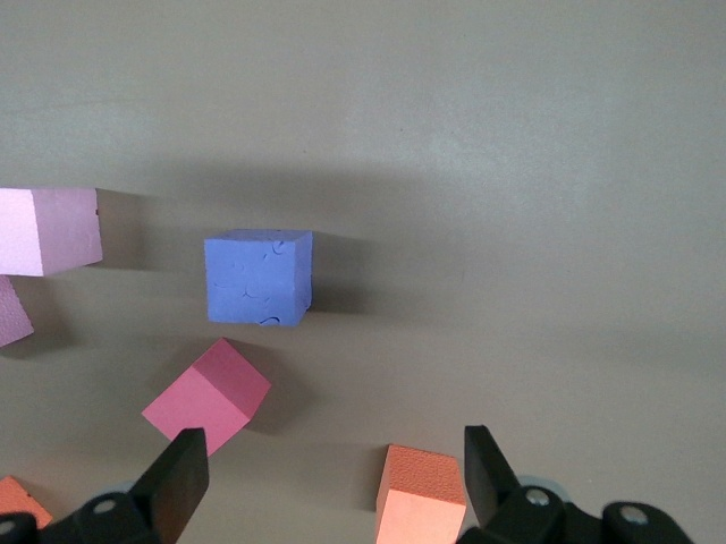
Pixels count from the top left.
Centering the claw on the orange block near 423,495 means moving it 5.6cm right and 12.5cm down.
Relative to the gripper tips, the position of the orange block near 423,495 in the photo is lower.
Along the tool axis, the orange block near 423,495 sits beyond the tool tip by 15.0cm.
